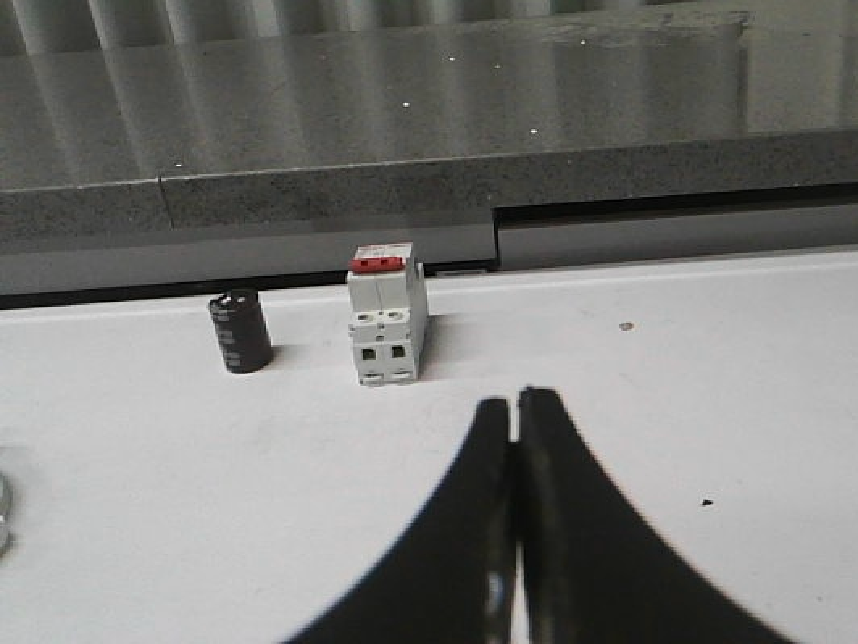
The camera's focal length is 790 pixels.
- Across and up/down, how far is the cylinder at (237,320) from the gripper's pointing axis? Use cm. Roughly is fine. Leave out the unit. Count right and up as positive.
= [-17, -15]
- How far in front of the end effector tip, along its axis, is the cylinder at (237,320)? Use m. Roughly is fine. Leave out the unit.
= 0.34
